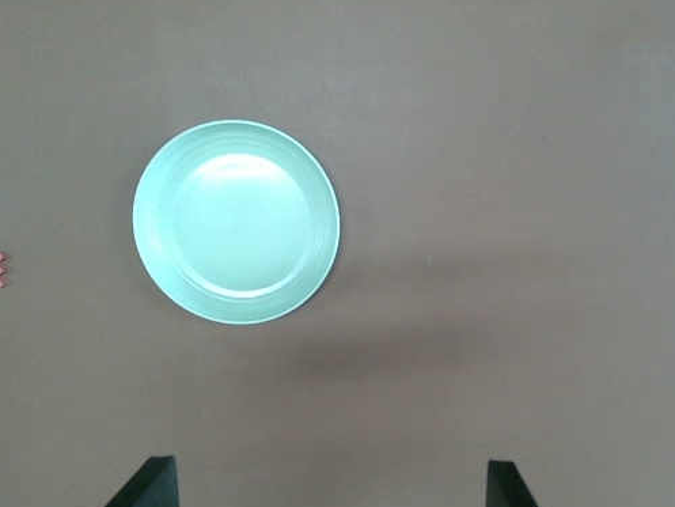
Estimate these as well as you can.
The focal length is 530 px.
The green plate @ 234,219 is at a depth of 54 cm.
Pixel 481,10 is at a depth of 52 cm.
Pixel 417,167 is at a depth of 54 cm.
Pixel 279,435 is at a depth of 58 cm.
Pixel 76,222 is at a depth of 55 cm.
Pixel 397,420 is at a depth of 57 cm.
